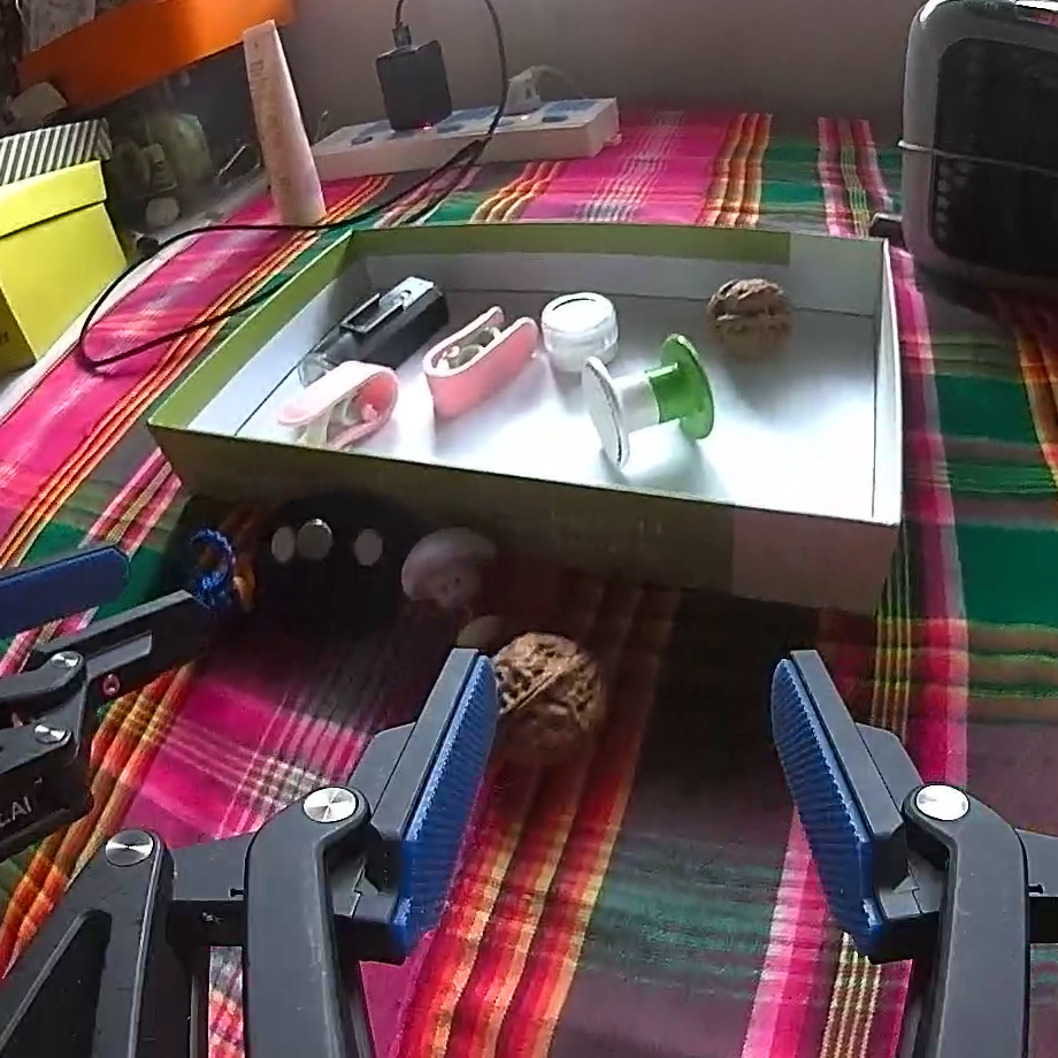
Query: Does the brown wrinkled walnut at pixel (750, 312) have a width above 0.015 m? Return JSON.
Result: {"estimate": true}
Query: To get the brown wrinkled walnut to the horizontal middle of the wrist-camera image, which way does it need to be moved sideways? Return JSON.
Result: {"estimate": "left"}
